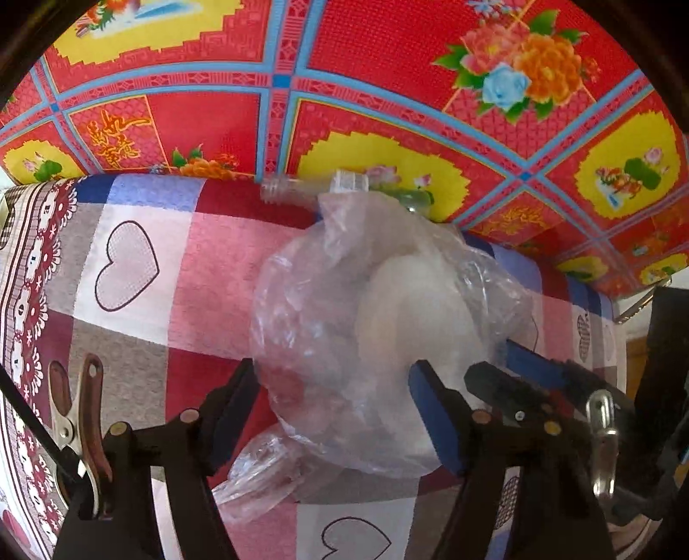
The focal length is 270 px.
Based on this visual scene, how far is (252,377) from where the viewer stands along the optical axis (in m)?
0.103

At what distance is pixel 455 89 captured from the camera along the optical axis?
80mm

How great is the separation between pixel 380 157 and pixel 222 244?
10.1 centimetres

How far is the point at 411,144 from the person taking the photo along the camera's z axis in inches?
4.70

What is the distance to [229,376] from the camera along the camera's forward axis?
0.400 ft

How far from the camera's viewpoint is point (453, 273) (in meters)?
0.130

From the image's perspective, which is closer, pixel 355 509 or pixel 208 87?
pixel 208 87

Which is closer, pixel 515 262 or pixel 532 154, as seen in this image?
pixel 532 154

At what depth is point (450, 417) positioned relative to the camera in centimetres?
7.1

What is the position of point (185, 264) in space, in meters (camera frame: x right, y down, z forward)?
(-0.082, -0.017, 0.129)

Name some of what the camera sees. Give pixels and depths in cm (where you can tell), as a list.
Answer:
- clear plastic bag (378, 345)
- checked cloth (142, 267): 12.2 cm

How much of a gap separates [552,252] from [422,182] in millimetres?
179

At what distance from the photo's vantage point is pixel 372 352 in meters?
0.114

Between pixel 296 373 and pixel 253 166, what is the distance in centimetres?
12.3

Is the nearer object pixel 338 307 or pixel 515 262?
pixel 338 307

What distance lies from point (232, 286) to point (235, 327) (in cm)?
2.2

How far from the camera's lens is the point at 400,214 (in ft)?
0.369

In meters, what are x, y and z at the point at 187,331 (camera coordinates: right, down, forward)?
(-0.075, 0.019, 0.121)
